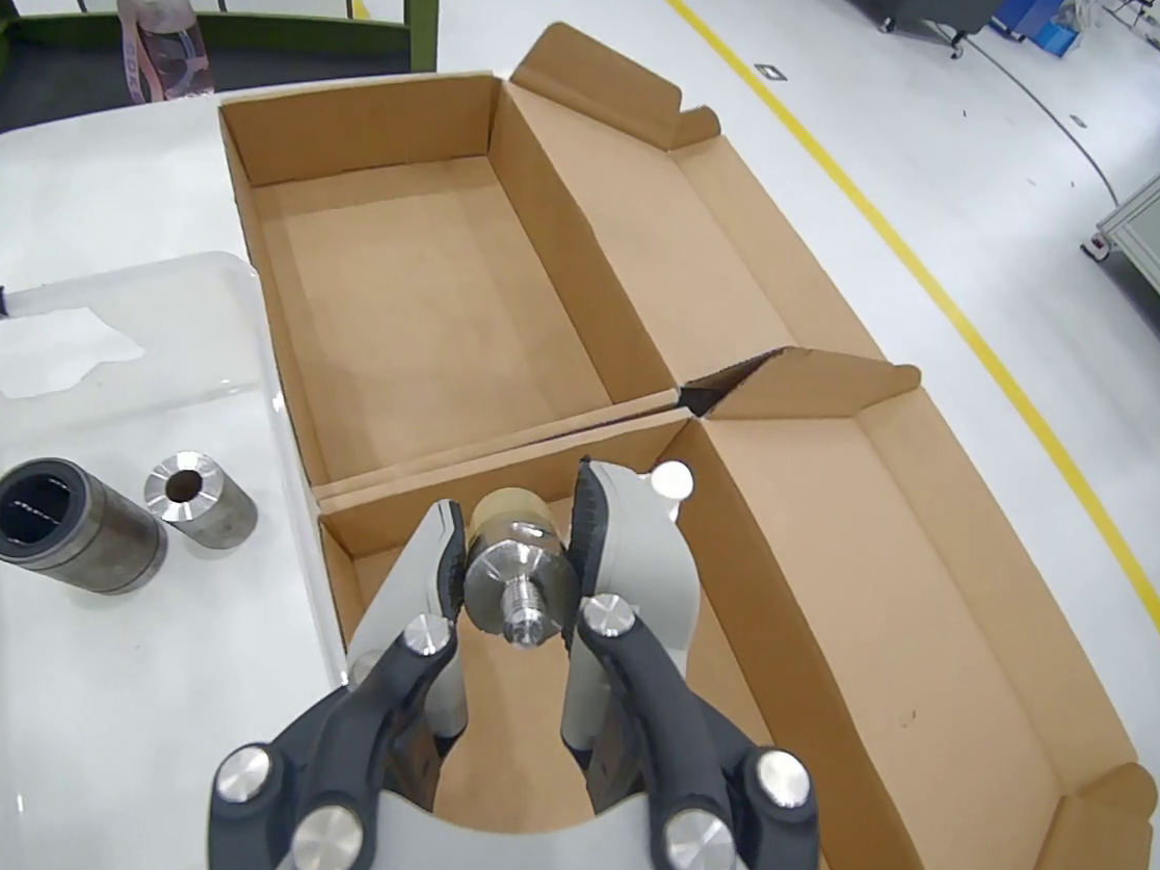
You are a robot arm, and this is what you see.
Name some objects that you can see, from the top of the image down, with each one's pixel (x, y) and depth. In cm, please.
- open cardboard box: [449, 268]; 38.3 cm
- small metal cylinder: [188, 492]; 25.6 cm

